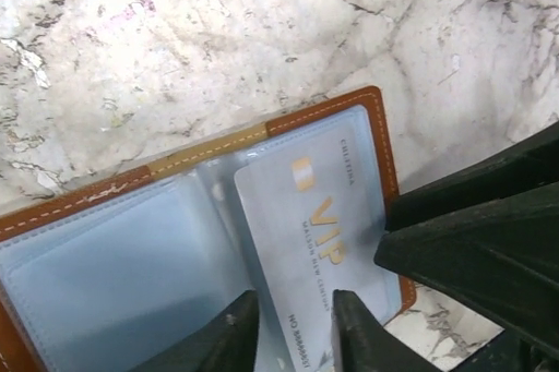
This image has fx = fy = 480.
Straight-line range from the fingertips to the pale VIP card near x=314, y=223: 0.036 m.
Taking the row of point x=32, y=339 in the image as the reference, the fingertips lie above it.
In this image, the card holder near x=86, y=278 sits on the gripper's left.
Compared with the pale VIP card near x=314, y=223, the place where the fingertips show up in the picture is lower.
